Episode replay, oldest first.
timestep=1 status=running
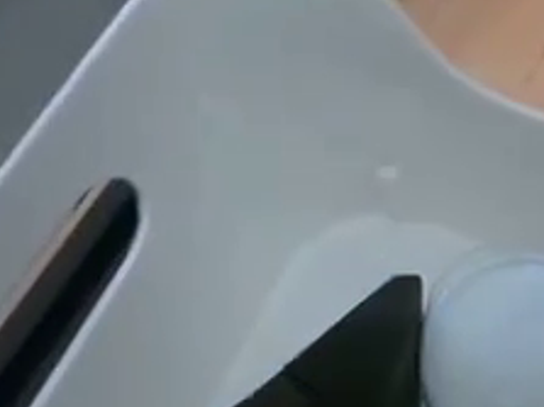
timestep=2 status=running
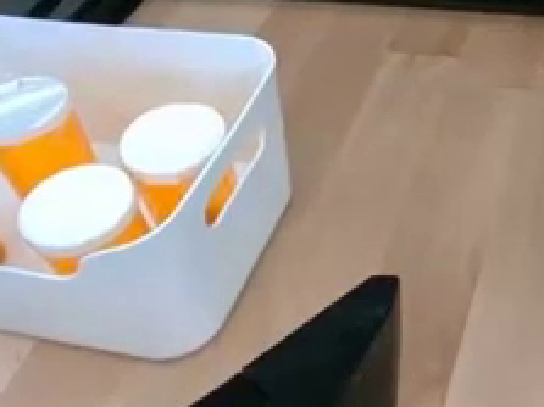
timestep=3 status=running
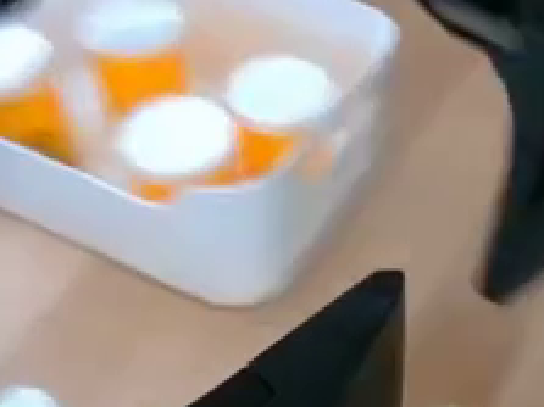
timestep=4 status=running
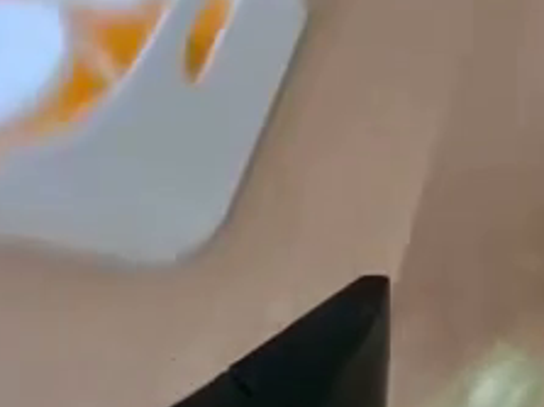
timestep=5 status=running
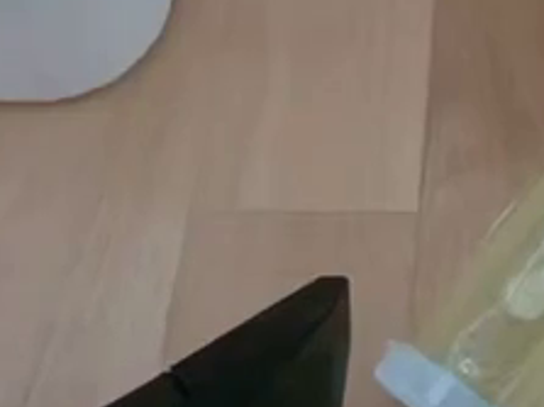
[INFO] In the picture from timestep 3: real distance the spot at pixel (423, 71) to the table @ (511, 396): 0.22 meters
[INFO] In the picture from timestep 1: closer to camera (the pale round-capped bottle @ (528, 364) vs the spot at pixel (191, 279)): The pale round-capped bottle @ (528, 364)
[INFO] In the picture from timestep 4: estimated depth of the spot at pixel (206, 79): 0.22 meters
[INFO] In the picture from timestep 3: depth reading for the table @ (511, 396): 0.31 meters
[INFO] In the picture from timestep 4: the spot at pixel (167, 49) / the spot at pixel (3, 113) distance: 0.04 meters
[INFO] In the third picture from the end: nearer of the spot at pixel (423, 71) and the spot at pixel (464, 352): The spot at pixel (464, 352)
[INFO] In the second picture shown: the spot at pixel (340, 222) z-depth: 0.40 meters
